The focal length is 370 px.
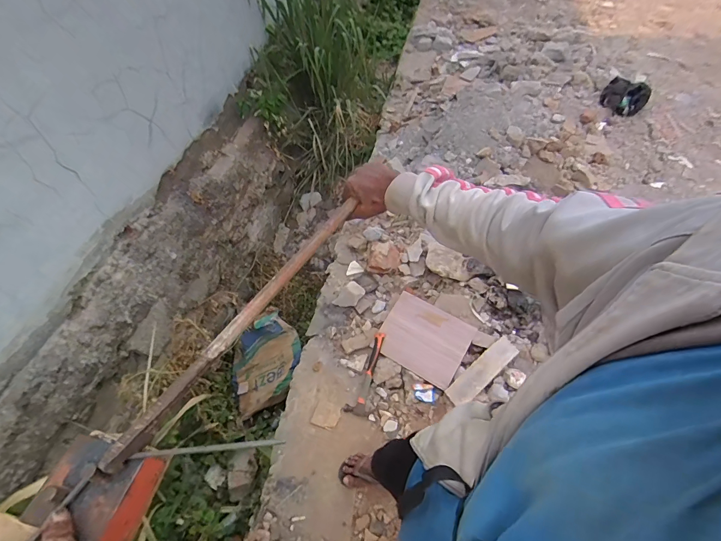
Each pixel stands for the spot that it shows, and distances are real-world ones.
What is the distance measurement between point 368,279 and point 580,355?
1508mm

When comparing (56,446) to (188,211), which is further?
(188,211)

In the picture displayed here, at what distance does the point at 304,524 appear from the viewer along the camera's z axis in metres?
1.189

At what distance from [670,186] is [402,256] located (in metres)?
1.651

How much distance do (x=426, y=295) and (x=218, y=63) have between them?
1.530 meters

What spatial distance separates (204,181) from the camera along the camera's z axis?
6.053ft

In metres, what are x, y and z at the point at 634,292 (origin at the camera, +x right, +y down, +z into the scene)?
(0.179, 0.014, 0.240)

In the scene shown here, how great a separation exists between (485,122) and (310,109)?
3.820 feet

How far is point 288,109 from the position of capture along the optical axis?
215.4cm

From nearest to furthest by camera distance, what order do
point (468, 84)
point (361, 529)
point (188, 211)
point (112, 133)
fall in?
point (361, 529)
point (112, 133)
point (188, 211)
point (468, 84)

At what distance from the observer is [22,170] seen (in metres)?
1.099

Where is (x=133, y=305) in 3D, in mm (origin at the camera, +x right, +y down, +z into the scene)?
(-910, 139, 1472)

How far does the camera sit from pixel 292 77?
7.295 ft

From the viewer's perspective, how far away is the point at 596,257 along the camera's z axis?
0.326 m

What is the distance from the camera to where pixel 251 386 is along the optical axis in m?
1.939

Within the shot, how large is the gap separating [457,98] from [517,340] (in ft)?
5.120

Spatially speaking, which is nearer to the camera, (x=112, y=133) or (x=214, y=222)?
(x=112, y=133)

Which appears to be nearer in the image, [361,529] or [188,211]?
[361,529]

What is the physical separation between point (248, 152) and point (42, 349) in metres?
1.349

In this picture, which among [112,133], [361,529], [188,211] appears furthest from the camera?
[188,211]

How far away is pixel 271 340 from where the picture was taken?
1.917 meters

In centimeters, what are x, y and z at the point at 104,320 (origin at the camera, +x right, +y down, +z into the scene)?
(-94.2, 18.6, 135.4)

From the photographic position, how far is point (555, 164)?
211.2 centimetres
